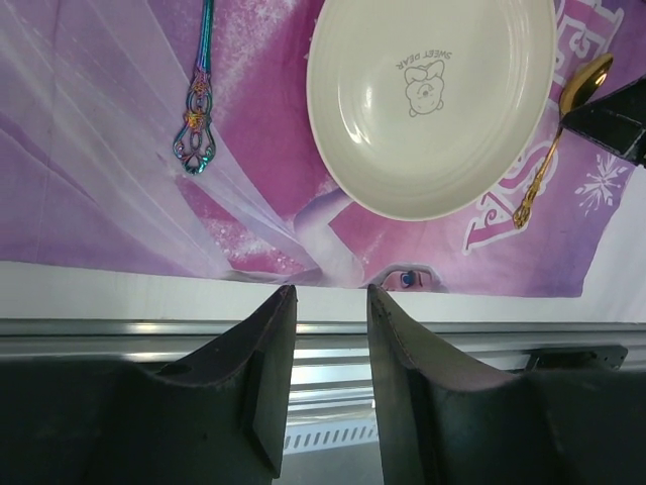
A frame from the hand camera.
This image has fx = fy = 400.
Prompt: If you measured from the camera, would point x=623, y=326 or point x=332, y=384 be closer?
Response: Closer: point x=332, y=384

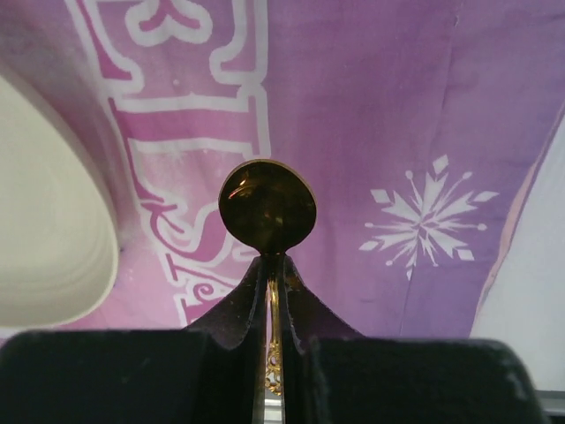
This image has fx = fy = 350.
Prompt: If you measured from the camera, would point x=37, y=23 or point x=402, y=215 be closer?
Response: Closer: point x=37, y=23

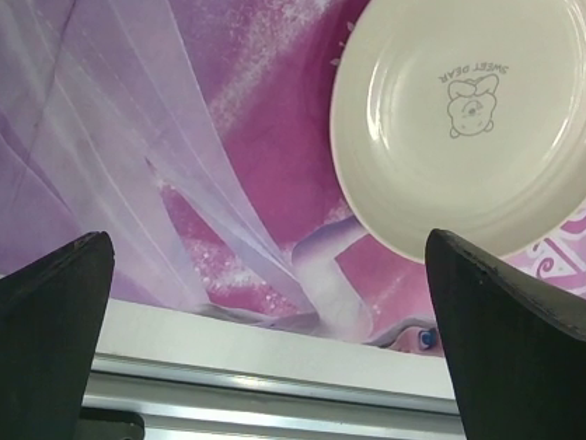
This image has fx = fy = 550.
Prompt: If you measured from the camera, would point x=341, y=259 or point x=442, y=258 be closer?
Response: Closer: point x=442, y=258

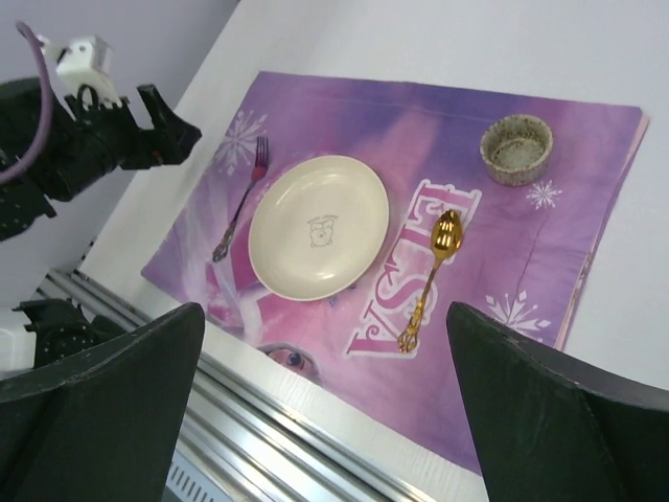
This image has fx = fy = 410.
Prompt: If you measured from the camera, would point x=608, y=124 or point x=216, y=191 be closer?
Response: Closer: point x=608, y=124

